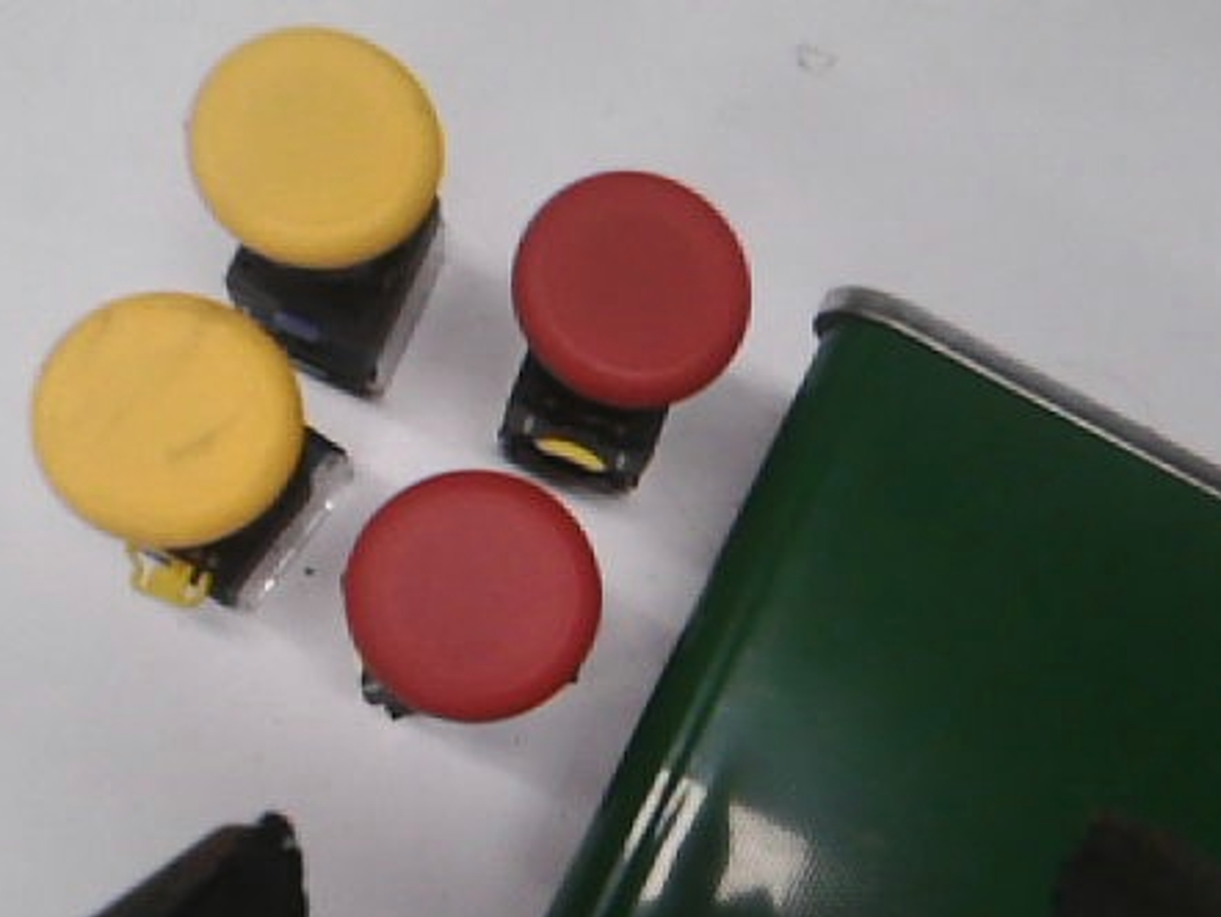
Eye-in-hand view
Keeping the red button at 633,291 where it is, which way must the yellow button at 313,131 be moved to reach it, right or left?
right
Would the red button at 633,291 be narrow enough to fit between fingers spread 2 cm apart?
nope
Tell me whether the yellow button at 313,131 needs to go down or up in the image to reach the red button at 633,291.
down
